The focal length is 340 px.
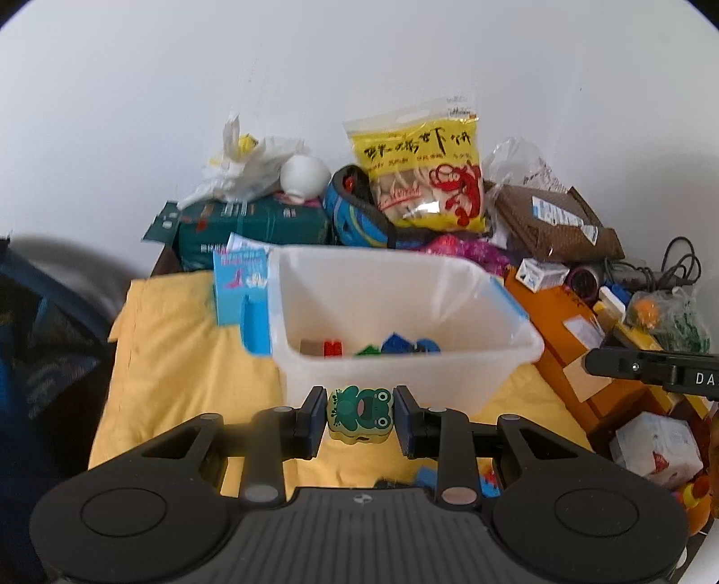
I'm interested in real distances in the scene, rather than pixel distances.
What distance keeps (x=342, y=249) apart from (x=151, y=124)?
536 millimetres

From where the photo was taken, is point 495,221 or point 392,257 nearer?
point 392,257

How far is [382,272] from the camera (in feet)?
1.358

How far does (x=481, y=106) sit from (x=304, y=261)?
0.608 metres

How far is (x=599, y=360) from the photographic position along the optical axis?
0.190 meters

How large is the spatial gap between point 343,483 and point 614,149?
0.908m

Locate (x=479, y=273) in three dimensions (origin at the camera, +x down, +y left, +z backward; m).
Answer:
(-0.060, -0.159, -0.421)

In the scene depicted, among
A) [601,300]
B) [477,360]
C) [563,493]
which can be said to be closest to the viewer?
[563,493]

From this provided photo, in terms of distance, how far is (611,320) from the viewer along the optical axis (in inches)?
18.31

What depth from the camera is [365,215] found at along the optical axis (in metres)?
0.569

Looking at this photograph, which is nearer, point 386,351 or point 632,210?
point 386,351

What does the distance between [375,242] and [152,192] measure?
51.0 cm

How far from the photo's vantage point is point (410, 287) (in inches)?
17.30

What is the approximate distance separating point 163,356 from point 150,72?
0.572 meters

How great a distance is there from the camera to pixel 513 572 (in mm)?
37

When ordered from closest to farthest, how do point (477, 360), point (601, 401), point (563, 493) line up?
point (563, 493)
point (477, 360)
point (601, 401)

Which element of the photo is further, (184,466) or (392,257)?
(392,257)

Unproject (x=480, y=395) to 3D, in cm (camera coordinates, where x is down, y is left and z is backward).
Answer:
(8.8, -13.9, -35.9)

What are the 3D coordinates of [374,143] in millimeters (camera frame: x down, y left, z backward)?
(-368, -33, -635)

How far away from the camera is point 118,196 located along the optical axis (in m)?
0.583

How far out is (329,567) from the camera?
40mm

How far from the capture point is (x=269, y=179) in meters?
0.579

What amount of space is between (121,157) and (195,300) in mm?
445
